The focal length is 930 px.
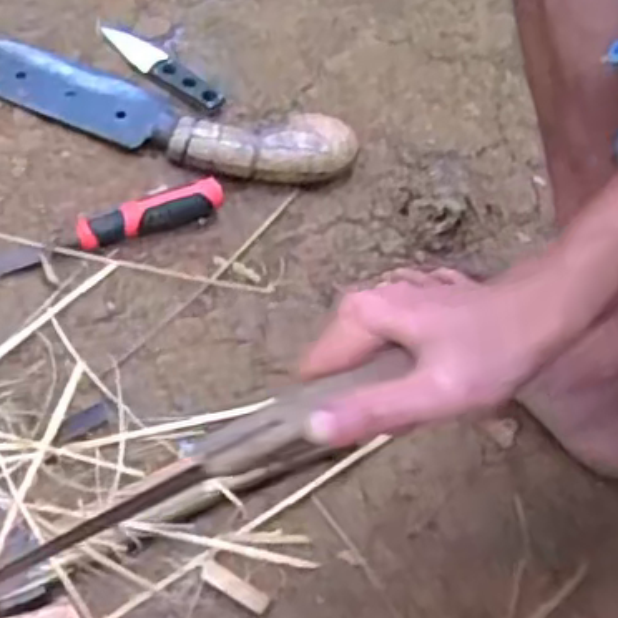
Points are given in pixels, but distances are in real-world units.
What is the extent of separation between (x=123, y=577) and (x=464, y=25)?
0.63 metres

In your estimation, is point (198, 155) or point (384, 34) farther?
point (384, 34)

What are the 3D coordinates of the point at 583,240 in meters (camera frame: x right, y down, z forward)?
(0.124, -0.033, 0.447)

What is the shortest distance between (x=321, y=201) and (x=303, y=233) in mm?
36

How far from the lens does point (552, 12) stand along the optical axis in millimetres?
538

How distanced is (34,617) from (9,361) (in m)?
0.19

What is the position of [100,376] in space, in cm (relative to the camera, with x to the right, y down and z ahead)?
(-15.2, 4.9, 67.8)

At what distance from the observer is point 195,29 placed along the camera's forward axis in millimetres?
878

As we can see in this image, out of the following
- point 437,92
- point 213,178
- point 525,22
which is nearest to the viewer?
point 525,22

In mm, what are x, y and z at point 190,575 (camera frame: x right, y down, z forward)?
(-78, 169, 619)

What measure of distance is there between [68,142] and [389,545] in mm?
412

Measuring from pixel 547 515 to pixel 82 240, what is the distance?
1.289ft

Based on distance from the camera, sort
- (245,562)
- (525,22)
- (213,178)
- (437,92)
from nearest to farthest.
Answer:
1. (525,22)
2. (245,562)
3. (213,178)
4. (437,92)

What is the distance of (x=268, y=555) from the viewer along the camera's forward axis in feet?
2.09

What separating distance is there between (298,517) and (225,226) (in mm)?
245

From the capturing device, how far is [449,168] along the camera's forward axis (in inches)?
33.26

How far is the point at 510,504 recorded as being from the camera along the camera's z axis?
27.61 inches

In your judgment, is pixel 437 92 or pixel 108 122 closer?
pixel 108 122

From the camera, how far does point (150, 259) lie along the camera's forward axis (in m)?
0.74

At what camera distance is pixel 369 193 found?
810 millimetres

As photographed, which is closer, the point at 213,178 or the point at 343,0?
the point at 213,178

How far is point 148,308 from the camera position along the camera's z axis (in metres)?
0.72

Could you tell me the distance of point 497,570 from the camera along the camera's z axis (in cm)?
67.5
